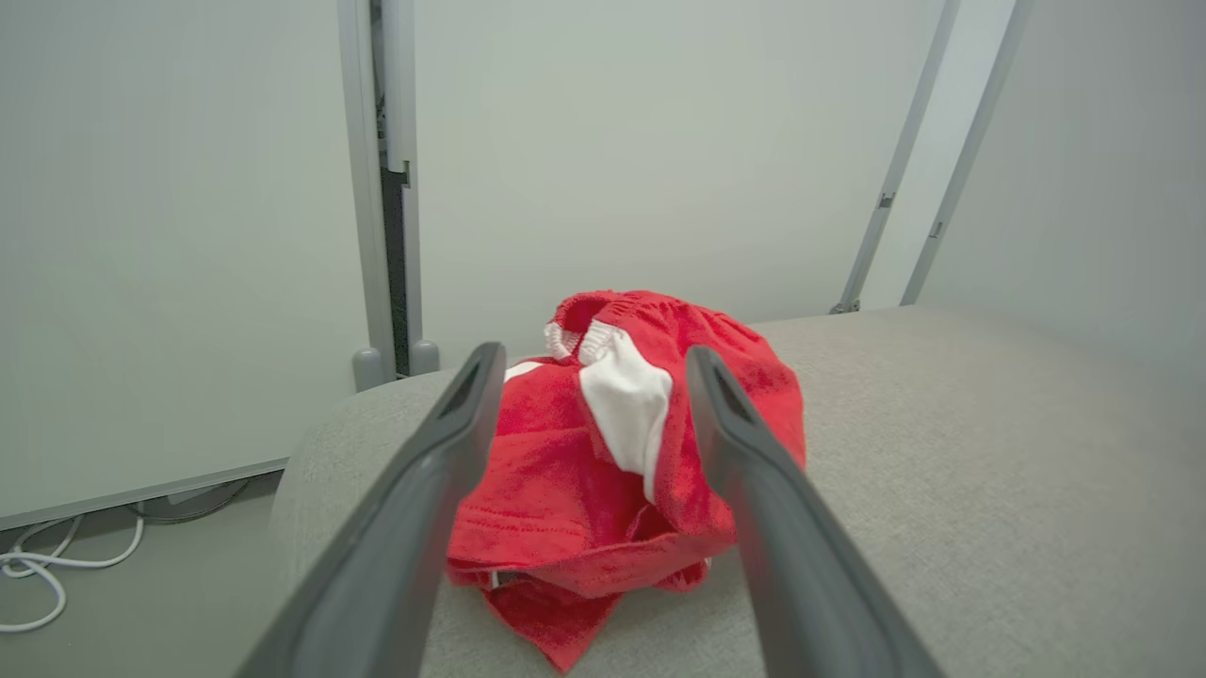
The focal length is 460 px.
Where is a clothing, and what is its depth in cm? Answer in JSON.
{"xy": [592, 516], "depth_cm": 18.3}
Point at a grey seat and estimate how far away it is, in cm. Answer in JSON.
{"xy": [1006, 455], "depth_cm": 36.0}
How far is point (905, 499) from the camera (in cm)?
30.2
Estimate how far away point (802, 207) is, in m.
0.967
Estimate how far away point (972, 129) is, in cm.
81.4
